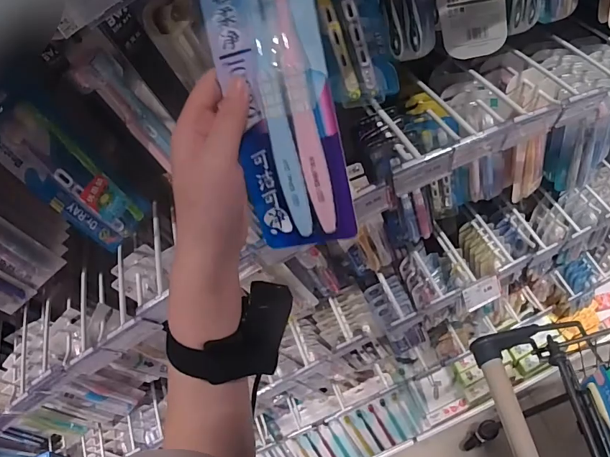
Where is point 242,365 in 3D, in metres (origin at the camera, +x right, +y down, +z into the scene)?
(-0.047, 0.097, 0.307)

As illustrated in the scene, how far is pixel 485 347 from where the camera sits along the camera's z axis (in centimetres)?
47.3

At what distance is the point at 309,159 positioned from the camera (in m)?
0.26

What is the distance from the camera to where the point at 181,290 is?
0.913 ft

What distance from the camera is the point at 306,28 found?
9.19 inches

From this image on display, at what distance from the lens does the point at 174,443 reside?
1.032 ft

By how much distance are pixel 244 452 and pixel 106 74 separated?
1.065 feet

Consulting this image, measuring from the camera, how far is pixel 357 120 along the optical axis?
0.52 m

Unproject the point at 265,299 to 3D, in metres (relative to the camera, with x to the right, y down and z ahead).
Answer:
(-0.030, 0.053, 0.333)

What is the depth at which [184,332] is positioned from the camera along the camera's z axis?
0.28 metres

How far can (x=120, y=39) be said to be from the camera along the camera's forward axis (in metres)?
0.29

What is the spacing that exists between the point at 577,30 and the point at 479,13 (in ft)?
0.74

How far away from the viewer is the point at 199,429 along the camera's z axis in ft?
1.00

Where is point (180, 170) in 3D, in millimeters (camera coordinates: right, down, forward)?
(-73, -35, 251)
